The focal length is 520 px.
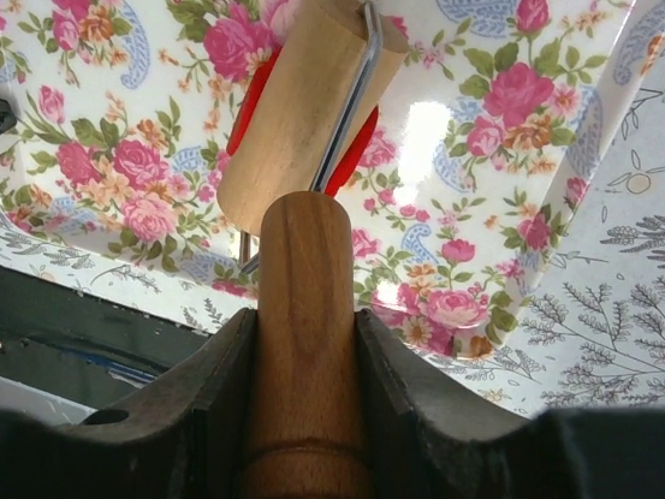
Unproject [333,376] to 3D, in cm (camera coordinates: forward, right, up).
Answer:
(11.3, 0.0, -2.8)

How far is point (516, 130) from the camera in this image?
225mm

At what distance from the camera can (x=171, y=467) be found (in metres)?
0.061

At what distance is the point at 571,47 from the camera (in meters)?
0.205

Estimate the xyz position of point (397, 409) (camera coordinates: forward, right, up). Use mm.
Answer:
(81, 10, -25)

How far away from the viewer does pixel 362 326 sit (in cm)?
12.7

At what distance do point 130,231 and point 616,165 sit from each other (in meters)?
0.256

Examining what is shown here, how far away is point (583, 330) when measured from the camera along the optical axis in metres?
0.275

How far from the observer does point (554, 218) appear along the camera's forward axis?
0.235 metres

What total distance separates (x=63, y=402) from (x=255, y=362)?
369 mm

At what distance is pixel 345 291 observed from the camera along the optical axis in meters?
0.133

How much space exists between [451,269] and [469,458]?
22.8 cm

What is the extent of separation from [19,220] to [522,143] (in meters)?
0.279

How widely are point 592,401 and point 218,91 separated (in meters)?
0.262

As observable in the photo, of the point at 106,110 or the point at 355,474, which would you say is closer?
the point at 355,474

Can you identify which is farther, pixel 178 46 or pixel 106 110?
pixel 106 110

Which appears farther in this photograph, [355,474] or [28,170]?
[28,170]

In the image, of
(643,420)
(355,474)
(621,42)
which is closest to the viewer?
(643,420)

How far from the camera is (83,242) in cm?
30.3

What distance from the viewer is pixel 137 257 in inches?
11.97

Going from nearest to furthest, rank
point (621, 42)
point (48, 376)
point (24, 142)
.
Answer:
1. point (621, 42)
2. point (24, 142)
3. point (48, 376)

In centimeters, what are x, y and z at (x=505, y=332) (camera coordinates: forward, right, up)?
(27.0, 8.8, -4.3)

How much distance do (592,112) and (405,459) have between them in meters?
0.188
